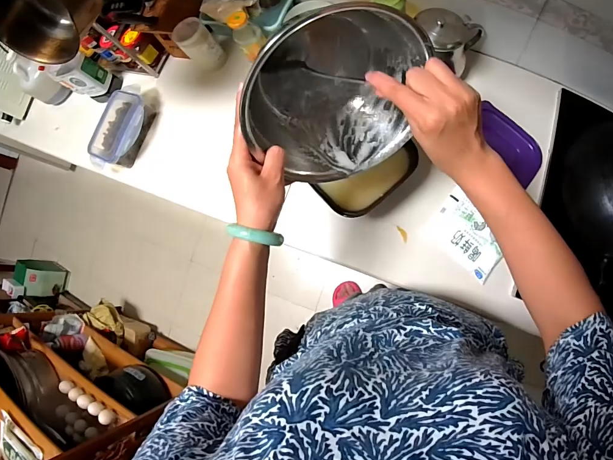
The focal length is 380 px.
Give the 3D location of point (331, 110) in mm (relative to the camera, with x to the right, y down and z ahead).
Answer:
(33, -168, 506)

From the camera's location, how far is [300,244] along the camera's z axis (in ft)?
2.51

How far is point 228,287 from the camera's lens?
0.41m

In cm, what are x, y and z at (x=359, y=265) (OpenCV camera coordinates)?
(10.1, 6.7, 70.5)

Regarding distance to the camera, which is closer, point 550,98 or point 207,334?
point 207,334

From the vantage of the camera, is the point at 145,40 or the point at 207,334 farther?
the point at 145,40

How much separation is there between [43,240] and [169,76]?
1.76 metres

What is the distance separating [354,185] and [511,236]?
0.31m

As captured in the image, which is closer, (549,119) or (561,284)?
(561,284)

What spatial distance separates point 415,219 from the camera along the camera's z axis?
0.66m

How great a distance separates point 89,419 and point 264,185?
98.6cm

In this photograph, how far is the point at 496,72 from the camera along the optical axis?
2.187 ft

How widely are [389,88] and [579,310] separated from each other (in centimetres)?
28.7

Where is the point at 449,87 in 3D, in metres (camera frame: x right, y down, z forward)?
(0.127, -0.130, 0.303)

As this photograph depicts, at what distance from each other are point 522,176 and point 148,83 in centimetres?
89.3

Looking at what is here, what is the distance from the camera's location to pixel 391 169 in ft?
1.94

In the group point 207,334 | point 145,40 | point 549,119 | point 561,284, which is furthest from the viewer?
point 145,40

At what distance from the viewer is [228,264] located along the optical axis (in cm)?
41.1

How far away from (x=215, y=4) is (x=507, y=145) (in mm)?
683

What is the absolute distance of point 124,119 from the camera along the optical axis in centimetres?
75.4

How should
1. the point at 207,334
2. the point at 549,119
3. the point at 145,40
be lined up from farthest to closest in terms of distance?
the point at 145,40 → the point at 549,119 → the point at 207,334

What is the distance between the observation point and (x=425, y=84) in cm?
31.2

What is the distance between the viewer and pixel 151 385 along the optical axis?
1078 mm
